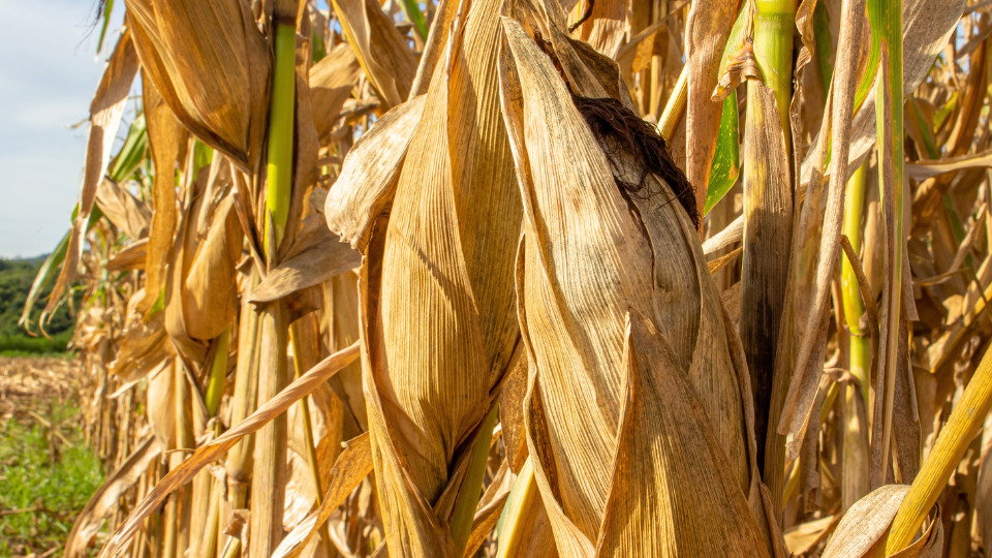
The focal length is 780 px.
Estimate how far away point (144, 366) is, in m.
0.89
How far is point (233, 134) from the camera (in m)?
0.54
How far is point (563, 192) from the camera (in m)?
0.30
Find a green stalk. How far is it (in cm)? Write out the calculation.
Pixel: (857, 350)
Opposite edges: (854, 502), (857, 171)
Apparent span = √((857 - 854)² + (502 - 171)²) = 331 px
Physical span ≈ 28.0 cm
Depth = focal length × physical span / apparent span = 780 × 28.0 / 331 = 66.0 cm
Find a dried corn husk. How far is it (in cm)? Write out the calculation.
Pixel: (96, 156)
Opposite edges: (42, 326), (127, 32)
Apparent span = √((127 - 42)² + (326 - 32)²) = 306 px
Physical span ≈ 24.9 cm
Depth = focal length × physical span / apparent span = 780 × 24.9 / 306 = 63.5 cm
